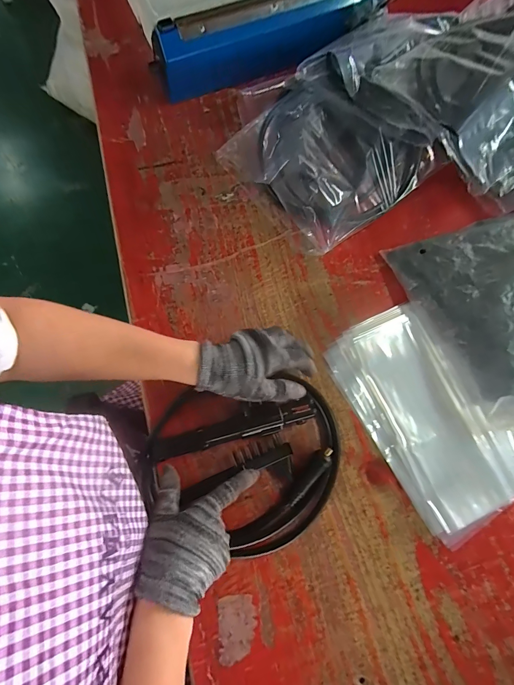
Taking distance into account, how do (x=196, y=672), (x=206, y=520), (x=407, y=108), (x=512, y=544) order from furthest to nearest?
(x=407, y=108), (x=512, y=544), (x=196, y=672), (x=206, y=520)

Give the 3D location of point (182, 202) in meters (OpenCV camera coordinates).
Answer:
(-0.114, -0.214, 0.505)

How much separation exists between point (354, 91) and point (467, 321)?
37.4 cm

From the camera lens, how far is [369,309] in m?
0.469

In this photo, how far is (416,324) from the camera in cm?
45.9

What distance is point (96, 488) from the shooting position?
276 millimetres

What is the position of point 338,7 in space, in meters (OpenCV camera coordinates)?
(0.138, -0.563, 0.556)

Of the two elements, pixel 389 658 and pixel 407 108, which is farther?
pixel 407 108

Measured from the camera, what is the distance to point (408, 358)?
1.475 ft

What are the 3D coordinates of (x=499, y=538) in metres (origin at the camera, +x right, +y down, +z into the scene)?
(0.296, 0.240, 0.405)

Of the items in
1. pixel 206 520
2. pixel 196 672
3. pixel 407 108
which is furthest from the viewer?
pixel 407 108

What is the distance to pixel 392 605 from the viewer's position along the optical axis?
1.253ft

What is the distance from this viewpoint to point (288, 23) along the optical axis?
53.8 centimetres

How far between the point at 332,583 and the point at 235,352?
0.295m

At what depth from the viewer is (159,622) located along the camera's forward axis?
11.59 inches

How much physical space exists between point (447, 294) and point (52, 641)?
0.504 metres

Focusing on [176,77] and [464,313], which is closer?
[464,313]

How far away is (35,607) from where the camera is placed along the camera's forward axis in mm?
195

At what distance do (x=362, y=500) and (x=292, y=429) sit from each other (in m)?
0.120

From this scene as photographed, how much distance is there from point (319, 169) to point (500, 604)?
1.921 ft

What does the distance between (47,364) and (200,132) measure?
0.449 m

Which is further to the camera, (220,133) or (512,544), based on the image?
(220,133)

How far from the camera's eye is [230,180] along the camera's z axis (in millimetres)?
516
